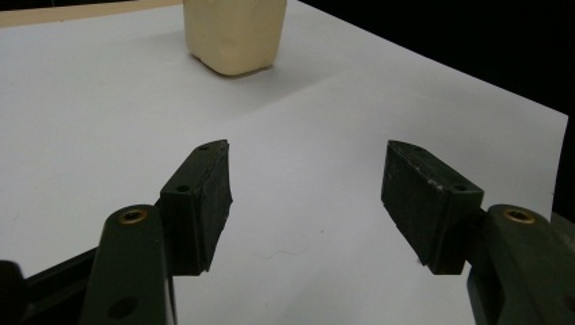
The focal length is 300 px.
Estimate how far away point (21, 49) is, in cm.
26.5
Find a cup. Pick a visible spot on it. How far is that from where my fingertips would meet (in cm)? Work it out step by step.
Where the fingertips would meet: pixel (313, 167), depth: about 11.2 cm
Cup: pixel (233, 34), depth: about 27.2 cm
Ahead = object depth - fingertip depth = 27.2 - 11.2 = 16.0 cm
Right of the fingertips: about -6.0 cm
Down from the fingertips: about -12.1 cm
Straight-line distance = sqrt(ahead^2 + right^2 + down^2) = sqrt(16.0^2 + (-6.0)^2 + (-12.1)^2) = 20.9 cm
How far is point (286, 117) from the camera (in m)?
0.28
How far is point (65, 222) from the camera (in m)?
0.16
